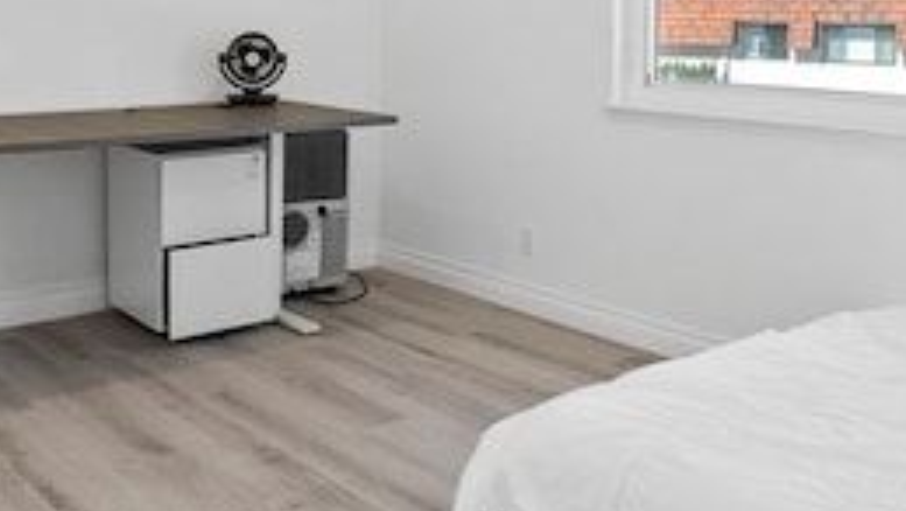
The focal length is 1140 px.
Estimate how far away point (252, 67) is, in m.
4.78
